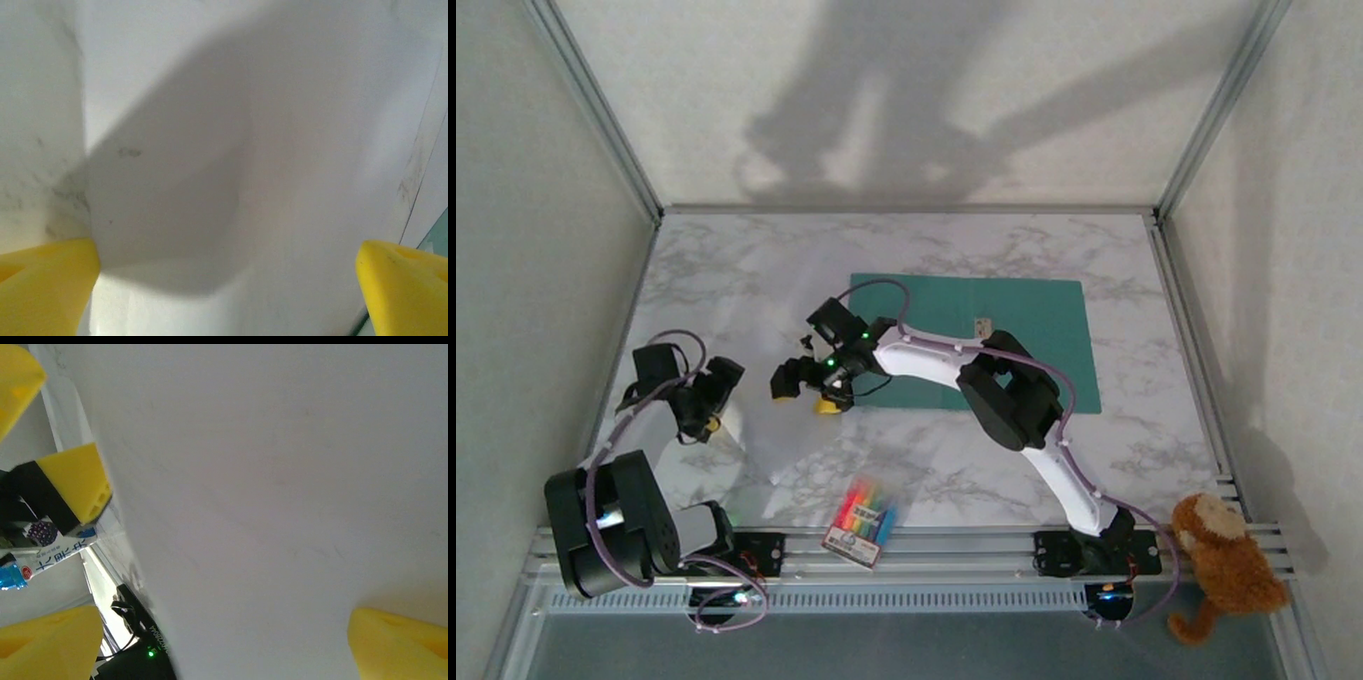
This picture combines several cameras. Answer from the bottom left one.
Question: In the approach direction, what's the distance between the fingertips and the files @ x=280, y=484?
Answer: 1.0 in

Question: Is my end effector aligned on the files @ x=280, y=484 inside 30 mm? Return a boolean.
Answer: False

